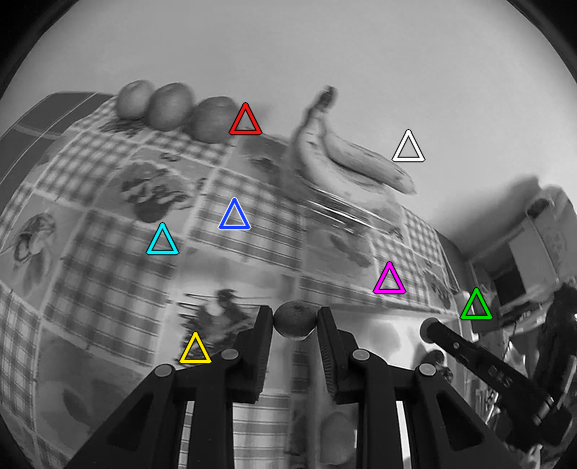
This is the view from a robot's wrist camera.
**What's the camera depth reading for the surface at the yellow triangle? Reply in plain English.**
Its depth is about 16.3 cm.

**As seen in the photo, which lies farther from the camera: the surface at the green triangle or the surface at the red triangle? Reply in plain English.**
The farther one is the surface at the green triangle.

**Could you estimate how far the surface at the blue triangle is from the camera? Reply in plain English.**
Looks like 24.0 cm.

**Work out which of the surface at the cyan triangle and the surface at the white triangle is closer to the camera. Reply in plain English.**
The surface at the cyan triangle is closer to the camera.

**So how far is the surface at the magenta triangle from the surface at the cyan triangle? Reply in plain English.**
Somewhere around 29.8 cm.

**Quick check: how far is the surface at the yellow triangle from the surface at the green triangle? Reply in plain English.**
Looks like 70.2 cm.

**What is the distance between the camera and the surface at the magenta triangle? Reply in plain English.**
The camera is 30.4 cm from the surface at the magenta triangle.

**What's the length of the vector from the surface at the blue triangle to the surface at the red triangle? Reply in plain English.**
Straight line: 21.8 cm.

